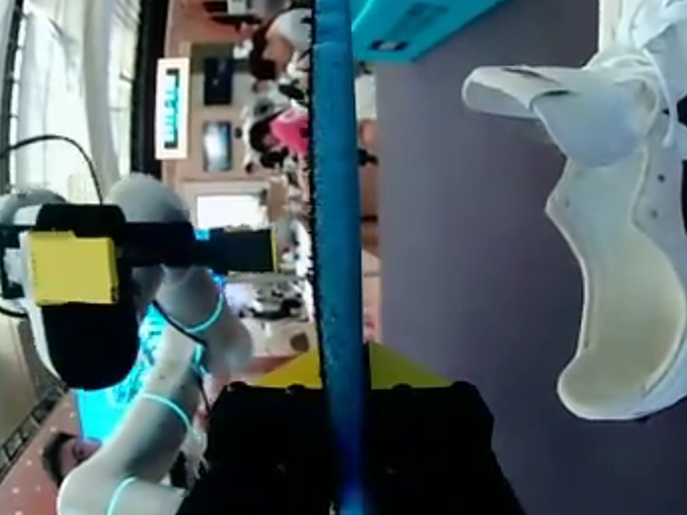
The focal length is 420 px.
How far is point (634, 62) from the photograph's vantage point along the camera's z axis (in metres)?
0.149

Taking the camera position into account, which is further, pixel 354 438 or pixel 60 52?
pixel 60 52

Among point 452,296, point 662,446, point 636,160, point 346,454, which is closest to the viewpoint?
point 346,454

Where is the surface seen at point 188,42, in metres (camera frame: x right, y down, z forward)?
(-2.431, -3.221, 5.555)

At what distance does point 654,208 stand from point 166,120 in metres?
6.682

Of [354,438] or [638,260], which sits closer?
[354,438]

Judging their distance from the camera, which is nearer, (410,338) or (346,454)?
(346,454)

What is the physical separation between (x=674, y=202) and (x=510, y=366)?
0.350 m

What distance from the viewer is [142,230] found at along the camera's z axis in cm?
22.4

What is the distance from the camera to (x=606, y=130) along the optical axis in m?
0.137

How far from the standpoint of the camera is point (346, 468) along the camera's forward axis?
0.079 meters

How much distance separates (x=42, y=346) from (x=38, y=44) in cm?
656.2

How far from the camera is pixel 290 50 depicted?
178.2 centimetres

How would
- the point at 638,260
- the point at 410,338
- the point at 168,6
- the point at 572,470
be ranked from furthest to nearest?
the point at 168,6, the point at 410,338, the point at 572,470, the point at 638,260

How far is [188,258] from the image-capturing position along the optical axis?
0.778 feet

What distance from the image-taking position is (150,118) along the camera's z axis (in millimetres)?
5818

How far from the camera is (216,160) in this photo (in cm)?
593.4

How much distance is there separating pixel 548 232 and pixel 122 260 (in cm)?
35.7

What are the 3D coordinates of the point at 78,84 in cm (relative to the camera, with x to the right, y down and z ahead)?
(-375.5, -225.4, 468.5)

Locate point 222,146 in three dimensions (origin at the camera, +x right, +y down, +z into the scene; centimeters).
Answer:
(-180.2, -160.2, 589.8)

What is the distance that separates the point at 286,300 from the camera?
15.469 ft

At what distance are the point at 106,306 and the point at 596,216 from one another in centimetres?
27.0

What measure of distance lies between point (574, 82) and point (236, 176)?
606.7cm
